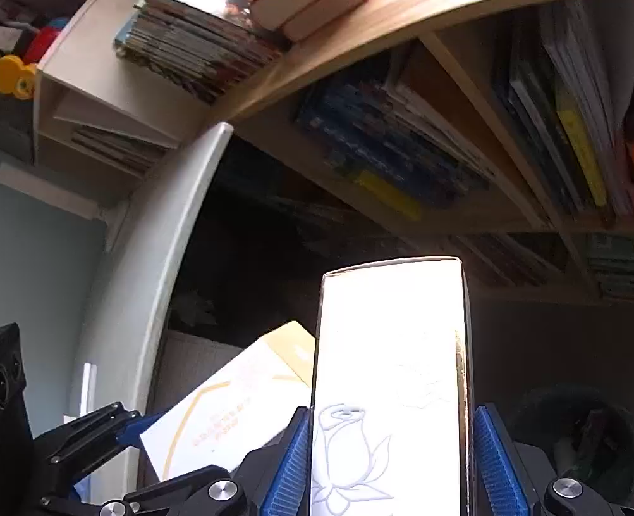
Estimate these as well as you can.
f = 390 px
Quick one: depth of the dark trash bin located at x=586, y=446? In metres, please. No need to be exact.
~0.48 m
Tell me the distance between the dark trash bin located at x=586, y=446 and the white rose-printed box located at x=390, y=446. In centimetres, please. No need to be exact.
~63 cm
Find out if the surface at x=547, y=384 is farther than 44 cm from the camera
Yep
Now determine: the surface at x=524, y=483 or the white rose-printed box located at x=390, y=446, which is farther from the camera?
The white rose-printed box located at x=390, y=446
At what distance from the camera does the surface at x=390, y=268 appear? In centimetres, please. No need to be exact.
~13 cm
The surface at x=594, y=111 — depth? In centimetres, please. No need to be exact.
~27 cm
